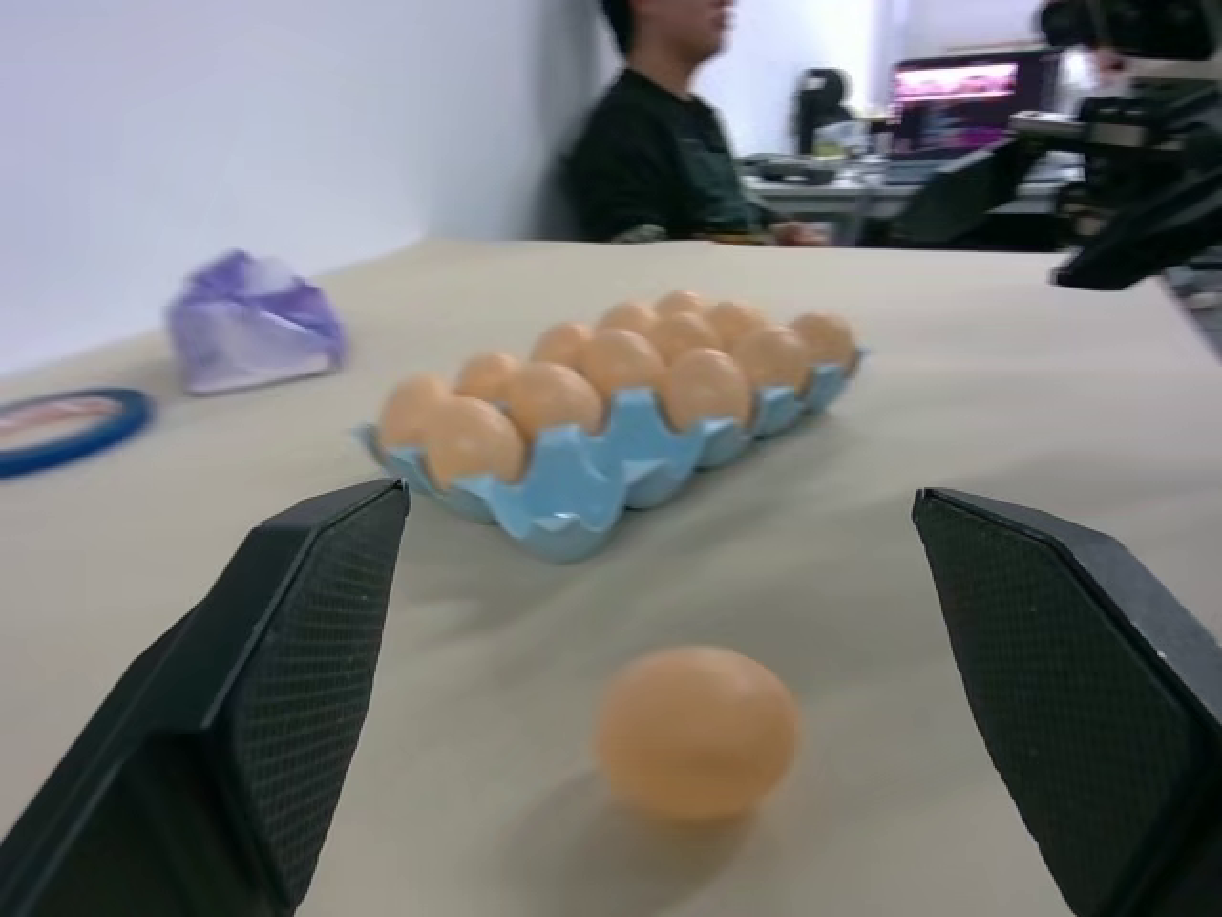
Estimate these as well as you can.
[INFO] gripper opening for the tan egg at (472,440): 1.6 inches
[INFO] camera depth of the egg carton: 10.7 inches
[INFO] camera range to the tan egg at (472,440): 11.4 inches
